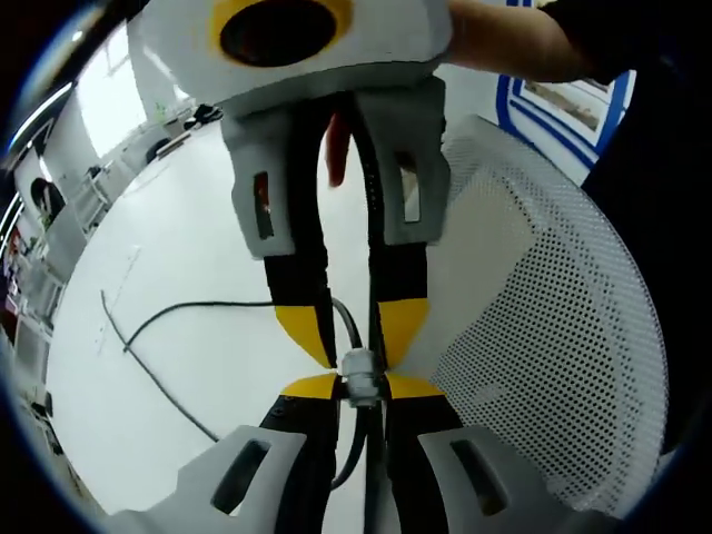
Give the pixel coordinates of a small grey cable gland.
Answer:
[358, 373]

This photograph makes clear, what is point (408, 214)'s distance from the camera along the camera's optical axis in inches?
3.08

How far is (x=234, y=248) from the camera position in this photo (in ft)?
1.207

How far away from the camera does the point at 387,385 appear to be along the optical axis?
0.100m

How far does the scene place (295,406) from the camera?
7.2cm

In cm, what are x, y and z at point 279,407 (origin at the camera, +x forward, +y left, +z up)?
(6.9, 2.8, -4.9)

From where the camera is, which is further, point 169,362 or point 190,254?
point 190,254

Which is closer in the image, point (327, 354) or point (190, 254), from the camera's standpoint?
point (327, 354)

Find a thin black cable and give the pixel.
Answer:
(168, 308)

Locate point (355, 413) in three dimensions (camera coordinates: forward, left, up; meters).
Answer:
(0.223, 0.005, -0.159)

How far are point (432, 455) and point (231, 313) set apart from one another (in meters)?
0.324

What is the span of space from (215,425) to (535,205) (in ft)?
1.320

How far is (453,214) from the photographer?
208 mm

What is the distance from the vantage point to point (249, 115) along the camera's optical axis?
65mm

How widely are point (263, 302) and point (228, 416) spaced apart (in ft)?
0.542

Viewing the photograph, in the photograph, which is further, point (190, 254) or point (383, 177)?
point (190, 254)

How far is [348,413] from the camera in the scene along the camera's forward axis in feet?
0.731

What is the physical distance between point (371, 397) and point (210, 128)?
4.476 feet

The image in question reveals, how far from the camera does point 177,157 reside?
2.341 ft
